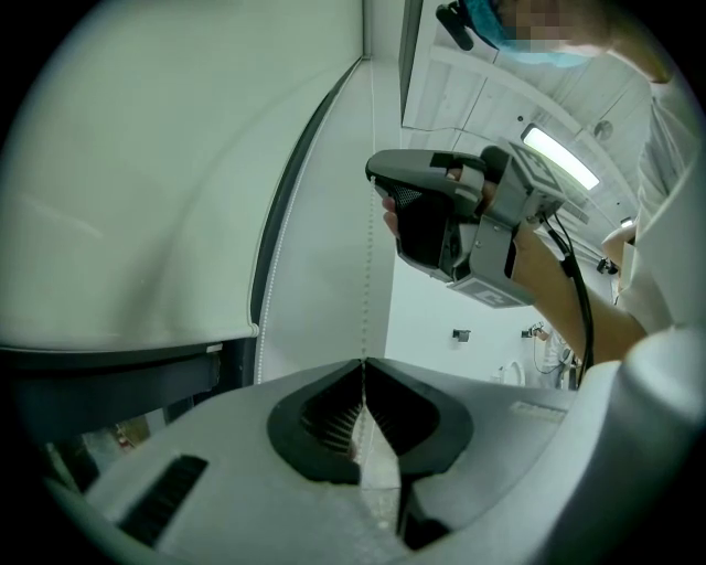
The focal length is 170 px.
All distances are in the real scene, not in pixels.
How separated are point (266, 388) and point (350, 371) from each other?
47 millimetres

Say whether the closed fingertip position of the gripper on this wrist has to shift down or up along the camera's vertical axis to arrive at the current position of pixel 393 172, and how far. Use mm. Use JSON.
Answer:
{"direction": "up", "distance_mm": 150}

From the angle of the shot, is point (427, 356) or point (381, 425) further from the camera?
point (427, 356)

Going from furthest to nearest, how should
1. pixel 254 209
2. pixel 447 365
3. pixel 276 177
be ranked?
pixel 447 365 → pixel 276 177 → pixel 254 209

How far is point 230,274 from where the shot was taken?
0.198 m

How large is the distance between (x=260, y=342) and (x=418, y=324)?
169.4 centimetres

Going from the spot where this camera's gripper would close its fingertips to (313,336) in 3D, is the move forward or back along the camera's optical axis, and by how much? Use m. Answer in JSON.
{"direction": "forward", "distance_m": 0.156}

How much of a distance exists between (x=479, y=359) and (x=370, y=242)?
212.3cm

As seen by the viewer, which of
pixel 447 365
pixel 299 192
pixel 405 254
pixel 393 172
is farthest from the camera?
pixel 447 365

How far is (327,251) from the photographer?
11.45 inches

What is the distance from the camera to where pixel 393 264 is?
0.278m

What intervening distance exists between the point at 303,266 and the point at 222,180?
0.182m

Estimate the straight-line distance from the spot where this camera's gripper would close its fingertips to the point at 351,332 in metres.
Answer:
0.157

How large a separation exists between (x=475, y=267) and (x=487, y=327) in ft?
7.209

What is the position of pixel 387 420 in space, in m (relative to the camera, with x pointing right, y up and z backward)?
(0.018, -0.080, -0.078)

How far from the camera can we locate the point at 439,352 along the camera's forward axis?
1.614m

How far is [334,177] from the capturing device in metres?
0.321

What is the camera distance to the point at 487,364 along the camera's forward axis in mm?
1535

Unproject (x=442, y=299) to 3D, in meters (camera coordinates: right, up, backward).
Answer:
(0.972, -0.204, -1.734)

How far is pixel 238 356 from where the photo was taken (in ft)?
0.755

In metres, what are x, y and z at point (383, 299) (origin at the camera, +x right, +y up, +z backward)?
(0.045, -0.030, -0.269)

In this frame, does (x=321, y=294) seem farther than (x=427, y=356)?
No

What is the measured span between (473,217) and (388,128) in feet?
1.366

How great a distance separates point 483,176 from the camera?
0.104 m

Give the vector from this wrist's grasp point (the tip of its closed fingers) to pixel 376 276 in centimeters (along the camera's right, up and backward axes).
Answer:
(2.7, 6.2, -16.7)

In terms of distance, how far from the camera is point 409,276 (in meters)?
1.798
